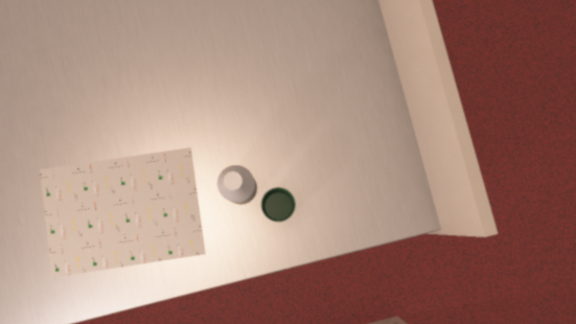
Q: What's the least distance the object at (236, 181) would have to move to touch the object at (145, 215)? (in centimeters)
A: 5.3 cm.
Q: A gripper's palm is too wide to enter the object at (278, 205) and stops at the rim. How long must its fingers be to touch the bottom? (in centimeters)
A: 9.0 cm.
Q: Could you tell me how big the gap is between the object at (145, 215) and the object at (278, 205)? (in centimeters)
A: 12.4 cm.
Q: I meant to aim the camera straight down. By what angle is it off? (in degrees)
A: 6°.
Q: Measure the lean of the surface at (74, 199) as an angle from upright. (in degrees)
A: 90°.
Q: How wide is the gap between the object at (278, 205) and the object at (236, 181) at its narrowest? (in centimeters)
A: 1.8 cm.
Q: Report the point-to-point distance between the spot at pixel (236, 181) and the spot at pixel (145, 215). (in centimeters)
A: 27.1 cm.
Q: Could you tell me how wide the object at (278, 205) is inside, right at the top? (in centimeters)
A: 5.8 cm.
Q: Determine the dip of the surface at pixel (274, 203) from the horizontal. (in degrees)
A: 1°.
